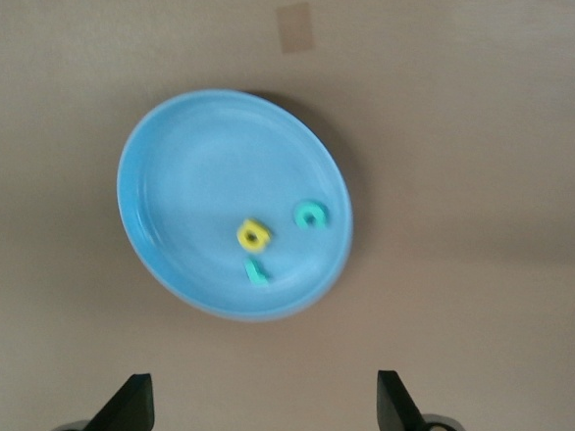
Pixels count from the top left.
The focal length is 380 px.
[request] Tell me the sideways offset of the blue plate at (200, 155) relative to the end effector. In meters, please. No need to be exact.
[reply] left 0.06 m
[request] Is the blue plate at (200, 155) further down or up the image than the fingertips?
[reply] up
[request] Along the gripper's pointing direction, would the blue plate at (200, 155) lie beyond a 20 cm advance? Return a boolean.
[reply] false
